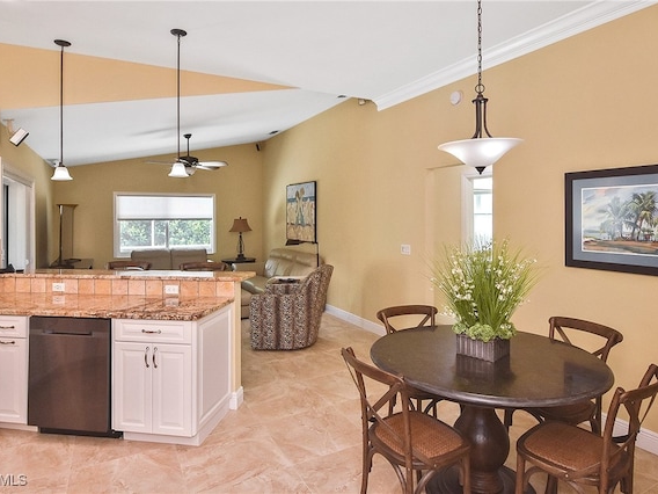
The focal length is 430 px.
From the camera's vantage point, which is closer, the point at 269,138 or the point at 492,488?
the point at 492,488

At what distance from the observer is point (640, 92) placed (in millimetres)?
2857

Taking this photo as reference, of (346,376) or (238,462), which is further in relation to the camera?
(346,376)

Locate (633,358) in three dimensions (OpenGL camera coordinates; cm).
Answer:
(204, -75, -296)

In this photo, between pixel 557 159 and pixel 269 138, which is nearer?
pixel 557 159

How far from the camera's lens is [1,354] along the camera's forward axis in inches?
113

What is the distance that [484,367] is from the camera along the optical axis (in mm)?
2105

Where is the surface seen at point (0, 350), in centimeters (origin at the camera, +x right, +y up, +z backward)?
(-224, -71, -288)

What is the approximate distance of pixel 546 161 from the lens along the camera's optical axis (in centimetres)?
346

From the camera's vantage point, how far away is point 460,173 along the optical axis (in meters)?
5.89

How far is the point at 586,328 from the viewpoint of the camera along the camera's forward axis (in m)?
2.68

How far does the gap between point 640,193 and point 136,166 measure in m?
8.05

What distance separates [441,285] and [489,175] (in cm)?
363

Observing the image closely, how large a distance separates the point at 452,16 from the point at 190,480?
346cm

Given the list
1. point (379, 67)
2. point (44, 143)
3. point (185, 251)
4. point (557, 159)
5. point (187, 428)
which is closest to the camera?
point (187, 428)

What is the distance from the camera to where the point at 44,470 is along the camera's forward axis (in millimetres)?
2508

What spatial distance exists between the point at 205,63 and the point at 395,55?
1779 mm

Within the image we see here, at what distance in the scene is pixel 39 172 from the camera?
5988 millimetres

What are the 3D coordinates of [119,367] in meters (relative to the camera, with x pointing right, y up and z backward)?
(-1.37, -0.79, -2.79)

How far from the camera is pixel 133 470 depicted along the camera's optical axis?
2.53 m

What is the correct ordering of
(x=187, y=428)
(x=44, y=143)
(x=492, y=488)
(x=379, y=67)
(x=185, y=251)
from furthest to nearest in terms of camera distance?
(x=185, y=251), (x=44, y=143), (x=379, y=67), (x=187, y=428), (x=492, y=488)

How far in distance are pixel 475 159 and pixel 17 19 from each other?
3.37 meters

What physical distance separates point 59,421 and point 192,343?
1.07m
